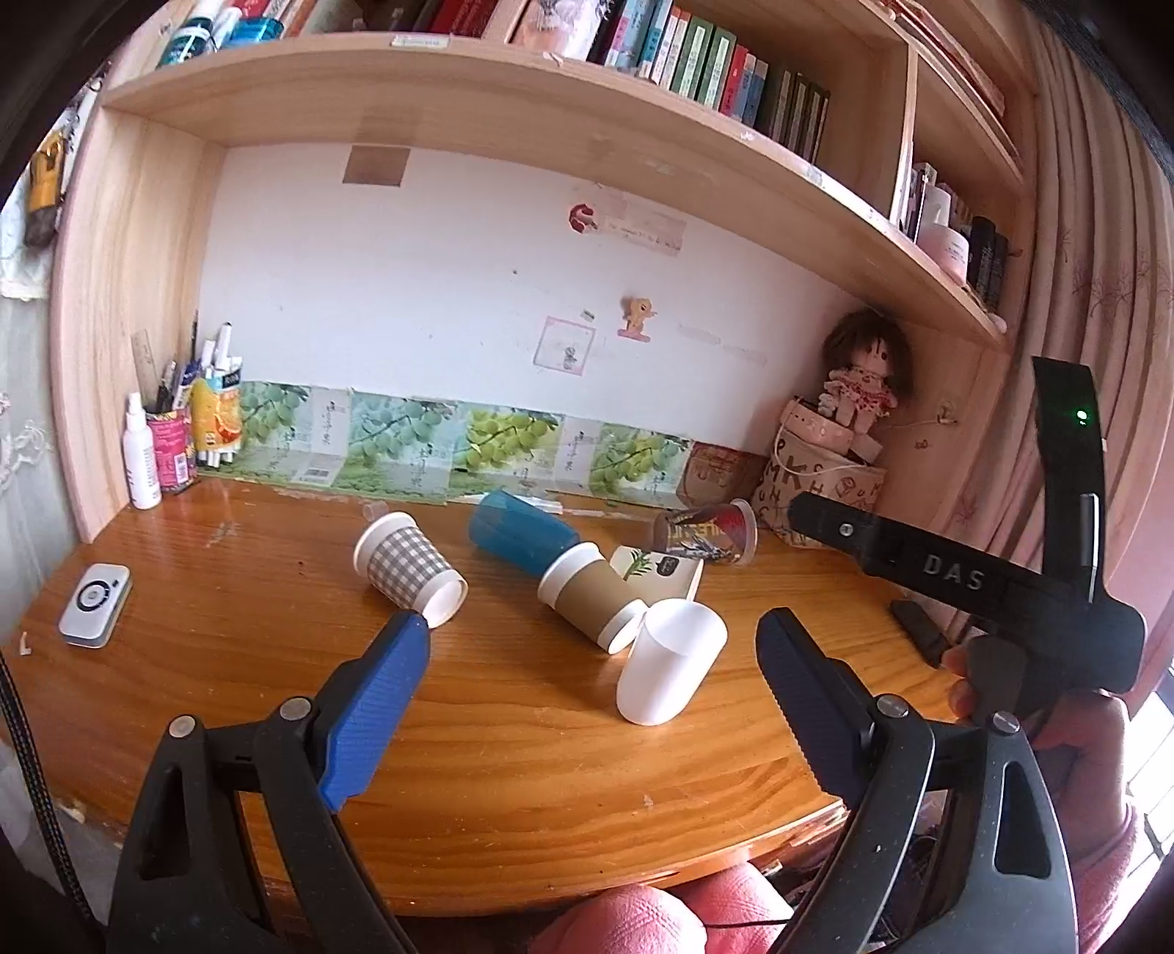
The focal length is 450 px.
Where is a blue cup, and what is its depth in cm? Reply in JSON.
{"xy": [520, 533], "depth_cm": 44.2}
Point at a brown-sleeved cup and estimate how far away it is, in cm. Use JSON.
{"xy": [591, 595], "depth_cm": 36.6}
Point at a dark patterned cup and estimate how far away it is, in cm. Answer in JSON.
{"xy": [708, 533], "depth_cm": 52.9}
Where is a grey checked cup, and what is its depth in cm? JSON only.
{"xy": [406, 567], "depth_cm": 33.3}
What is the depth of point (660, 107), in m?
0.234
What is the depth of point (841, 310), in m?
0.673
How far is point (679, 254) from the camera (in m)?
0.573
